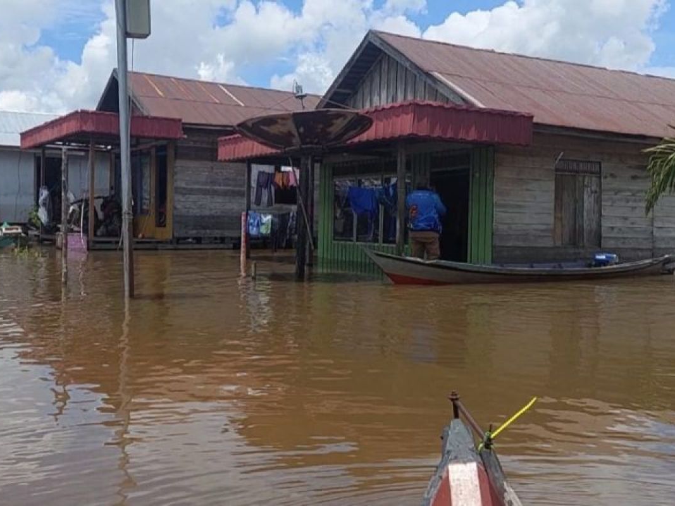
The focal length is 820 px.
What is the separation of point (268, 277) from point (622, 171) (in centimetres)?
771

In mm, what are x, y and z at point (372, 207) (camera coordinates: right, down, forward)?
(767, -993, 17817)

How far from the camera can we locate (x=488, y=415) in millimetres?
5498

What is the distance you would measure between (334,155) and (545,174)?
5.38 metres

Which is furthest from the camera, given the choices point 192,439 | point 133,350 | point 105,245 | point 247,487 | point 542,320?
point 105,245

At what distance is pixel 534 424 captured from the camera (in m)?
5.32

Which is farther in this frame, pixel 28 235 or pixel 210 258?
pixel 28 235

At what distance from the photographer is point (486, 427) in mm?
5249

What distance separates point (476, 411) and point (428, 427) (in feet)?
1.67

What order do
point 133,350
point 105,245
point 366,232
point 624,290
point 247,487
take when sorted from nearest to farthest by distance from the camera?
point 247,487 < point 133,350 < point 624,290 < point 366,232 < point 105,245

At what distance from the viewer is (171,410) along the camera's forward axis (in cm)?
559

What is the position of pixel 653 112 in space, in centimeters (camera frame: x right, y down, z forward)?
(709, -315, 1833)

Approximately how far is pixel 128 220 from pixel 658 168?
8.41 meters

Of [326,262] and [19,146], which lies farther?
[19,146]

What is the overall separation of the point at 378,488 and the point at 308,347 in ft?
11.8

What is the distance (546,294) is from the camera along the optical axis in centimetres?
1242

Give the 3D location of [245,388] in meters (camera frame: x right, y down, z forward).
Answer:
(-0.69, 1.01, 6.19)

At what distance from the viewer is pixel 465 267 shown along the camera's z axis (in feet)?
43.1

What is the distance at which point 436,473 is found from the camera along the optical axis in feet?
10.9

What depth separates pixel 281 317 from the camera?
381 inches

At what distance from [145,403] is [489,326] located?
180 inches

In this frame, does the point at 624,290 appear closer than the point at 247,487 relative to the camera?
No

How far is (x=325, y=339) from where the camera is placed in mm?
8183
